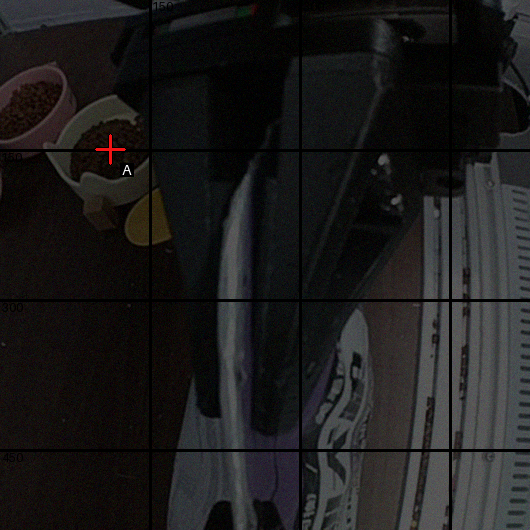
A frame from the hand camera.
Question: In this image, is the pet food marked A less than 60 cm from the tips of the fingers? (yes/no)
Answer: Yes

